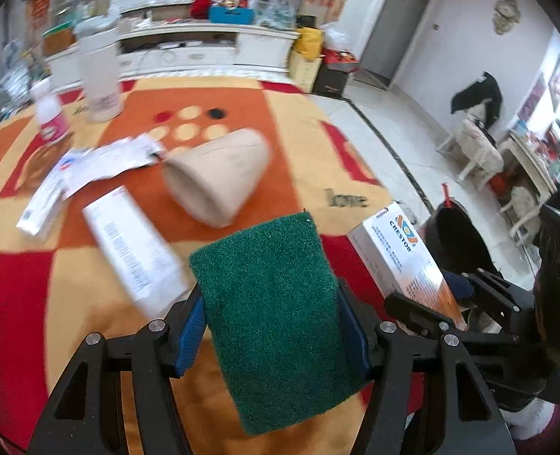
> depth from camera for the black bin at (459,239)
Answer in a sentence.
In camera coordinates, the black bin at (459,239) has a depth of 40.1 cm.
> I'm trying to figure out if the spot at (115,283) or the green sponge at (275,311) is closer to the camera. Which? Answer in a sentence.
Measured from the camera, the closer of the spot at (115,283) and the green sponge at (275,311) is the green sponge at (275,311).
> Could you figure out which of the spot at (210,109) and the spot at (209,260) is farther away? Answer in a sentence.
Of the spot at (210,109) and the spot at (209,260), the one sitting further away is the spot at (210,109).
